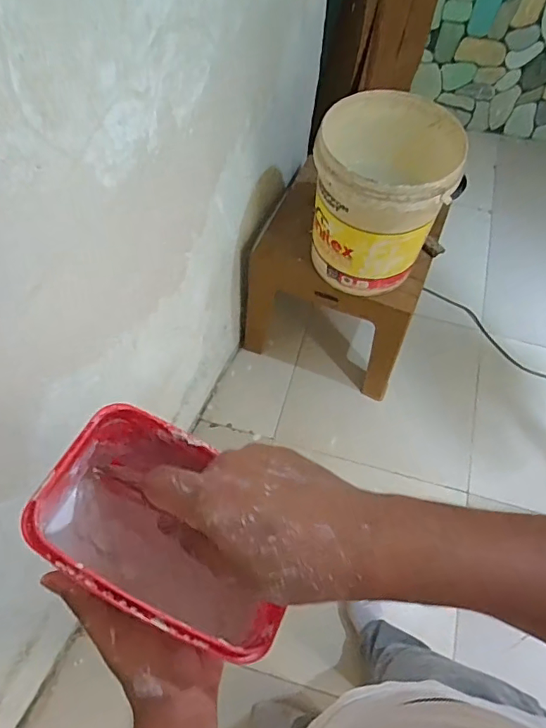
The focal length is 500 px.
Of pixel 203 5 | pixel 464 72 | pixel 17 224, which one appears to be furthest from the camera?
pixel 464 72

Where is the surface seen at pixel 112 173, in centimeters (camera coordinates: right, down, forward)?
(-22.9, -27.2, 71.9)

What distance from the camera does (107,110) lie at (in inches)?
25.97

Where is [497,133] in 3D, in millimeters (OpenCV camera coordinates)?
(971, -998, 2181)

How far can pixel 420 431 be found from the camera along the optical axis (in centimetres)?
161.0

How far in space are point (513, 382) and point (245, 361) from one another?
93.3cm

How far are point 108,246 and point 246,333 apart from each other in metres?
0.93

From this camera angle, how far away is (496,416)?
1.59 meters

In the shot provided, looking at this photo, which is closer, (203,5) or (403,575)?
(403,575)

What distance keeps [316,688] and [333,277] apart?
103.6cm

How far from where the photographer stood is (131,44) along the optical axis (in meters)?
0.65

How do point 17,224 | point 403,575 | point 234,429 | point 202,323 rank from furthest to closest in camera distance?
1. point 234,429
2. point 202,323
3. point 17,224
4. point 403,575

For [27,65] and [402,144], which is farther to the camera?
[402,144]

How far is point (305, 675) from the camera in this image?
128.6 cm

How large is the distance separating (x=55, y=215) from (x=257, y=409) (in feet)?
3.47

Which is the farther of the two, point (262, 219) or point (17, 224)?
point (262, 219)

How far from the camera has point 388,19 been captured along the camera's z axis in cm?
161.6

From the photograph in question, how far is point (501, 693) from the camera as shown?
0.57m

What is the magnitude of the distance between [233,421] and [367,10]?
1169 millimetres

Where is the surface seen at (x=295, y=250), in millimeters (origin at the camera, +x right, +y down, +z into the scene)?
(69, -343, 1521)

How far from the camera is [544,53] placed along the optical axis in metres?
1.85

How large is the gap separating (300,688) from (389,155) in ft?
4.27

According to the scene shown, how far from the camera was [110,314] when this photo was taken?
2.849 feet
